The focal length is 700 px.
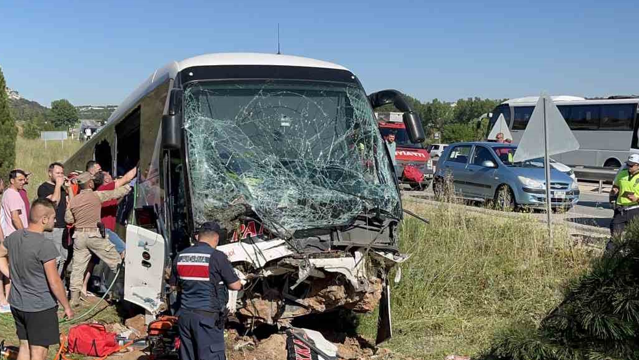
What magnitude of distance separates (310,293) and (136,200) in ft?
10.9

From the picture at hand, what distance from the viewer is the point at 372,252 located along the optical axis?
6688 millimetres

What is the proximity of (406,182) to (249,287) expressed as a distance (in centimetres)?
1682

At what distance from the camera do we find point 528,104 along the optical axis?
33.0m

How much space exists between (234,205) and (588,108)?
27520mm

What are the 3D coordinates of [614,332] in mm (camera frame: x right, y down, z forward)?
(1421, 733, 3398)

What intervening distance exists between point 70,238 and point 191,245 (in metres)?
5.12

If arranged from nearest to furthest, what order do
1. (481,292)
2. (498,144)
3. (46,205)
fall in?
(46,205) < (481,292) < (498,144)

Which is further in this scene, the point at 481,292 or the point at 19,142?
the point at 19,142

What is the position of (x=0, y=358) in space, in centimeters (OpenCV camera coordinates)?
(-301, 168, 652)

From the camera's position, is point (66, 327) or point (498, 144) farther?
point (498, 144)

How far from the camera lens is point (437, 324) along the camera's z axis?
26.4ft

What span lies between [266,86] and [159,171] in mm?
1536

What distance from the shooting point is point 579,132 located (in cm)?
3117

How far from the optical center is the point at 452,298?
8613mm

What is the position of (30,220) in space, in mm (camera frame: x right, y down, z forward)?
(-2232, 310, 5357)

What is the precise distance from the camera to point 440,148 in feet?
121

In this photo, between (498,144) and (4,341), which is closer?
(4,341)

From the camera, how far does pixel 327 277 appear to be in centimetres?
673

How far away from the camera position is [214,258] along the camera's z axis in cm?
531

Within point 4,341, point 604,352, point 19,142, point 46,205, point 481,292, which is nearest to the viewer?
point 604,352

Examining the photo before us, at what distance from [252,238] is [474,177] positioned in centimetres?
1204

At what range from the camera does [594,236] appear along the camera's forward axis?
37.1 ft
